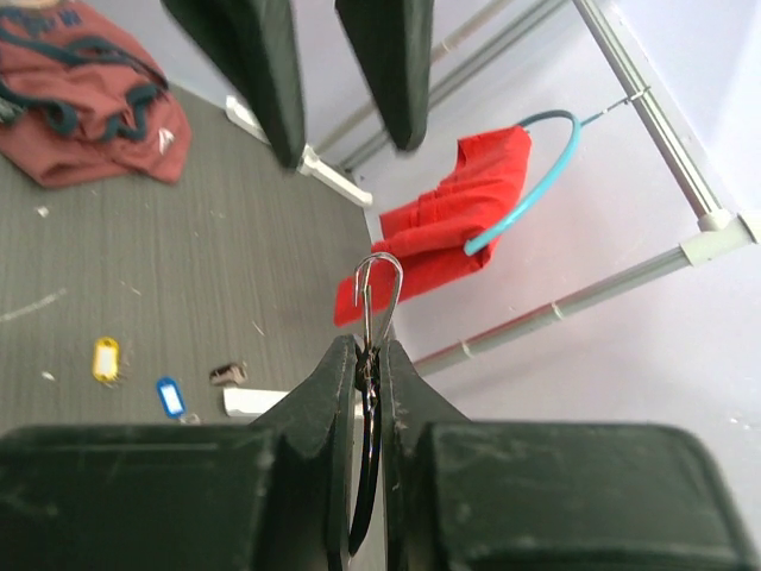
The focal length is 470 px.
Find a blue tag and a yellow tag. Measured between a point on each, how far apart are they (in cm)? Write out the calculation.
Blue tag: pixel (168, 387), depth ≈ 52.4 cm
Yellow tag: pixel (107, 347), depth ≈ 49.2 cm
Offset across the image ≈ 7.0 cm
Depth offset = 52.4 − 49.2 = 3.2 cm
Straight-line distance = √(offset across the image² + depth offset²) = √(7.0² + 3.2²) = 7.7 cm
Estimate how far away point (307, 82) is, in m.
0.892
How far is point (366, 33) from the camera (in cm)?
14.8
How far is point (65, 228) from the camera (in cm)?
51.9
